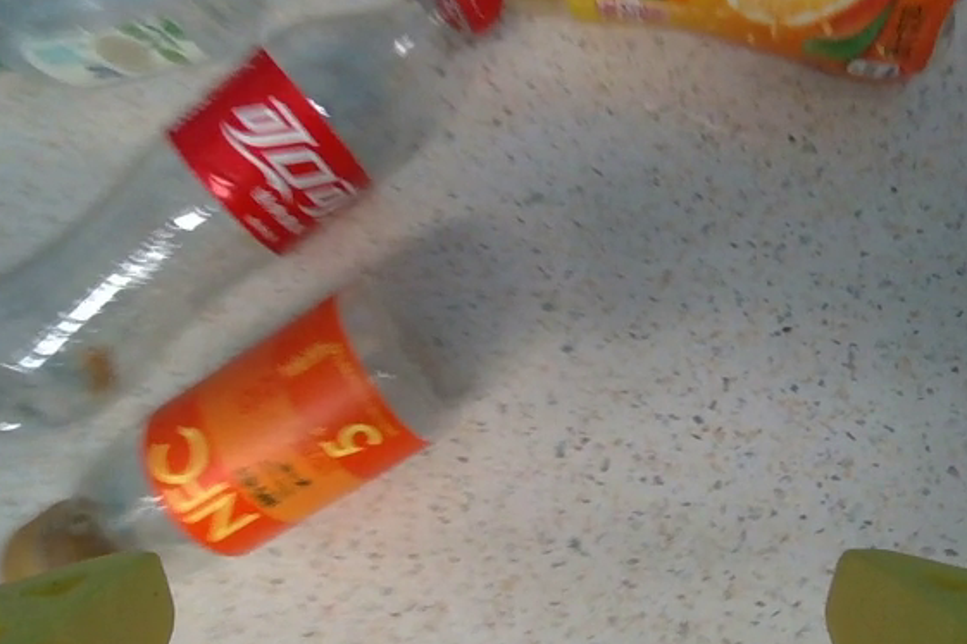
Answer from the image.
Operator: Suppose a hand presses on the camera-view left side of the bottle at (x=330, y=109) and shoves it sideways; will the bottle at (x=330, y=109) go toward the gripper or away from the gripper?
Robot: toward the gripper
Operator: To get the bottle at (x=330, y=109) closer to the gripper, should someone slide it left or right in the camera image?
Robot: right
